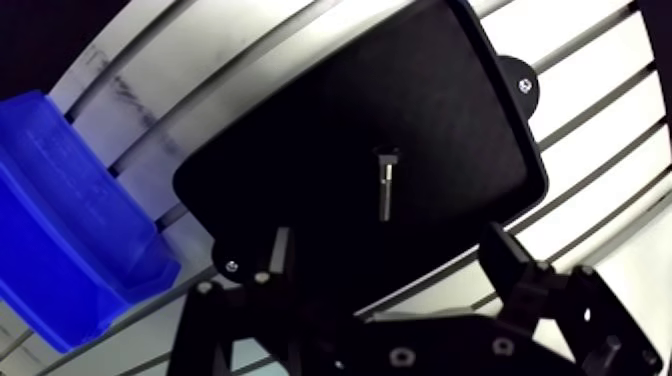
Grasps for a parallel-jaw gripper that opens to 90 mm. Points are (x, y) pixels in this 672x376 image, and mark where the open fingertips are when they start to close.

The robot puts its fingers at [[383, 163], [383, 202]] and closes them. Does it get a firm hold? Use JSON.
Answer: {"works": false, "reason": "too_narrow"}

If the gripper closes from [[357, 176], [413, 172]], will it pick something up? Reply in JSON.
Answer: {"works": true}

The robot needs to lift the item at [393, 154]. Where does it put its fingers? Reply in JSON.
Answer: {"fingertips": [[360, 184], [407, 181]]}

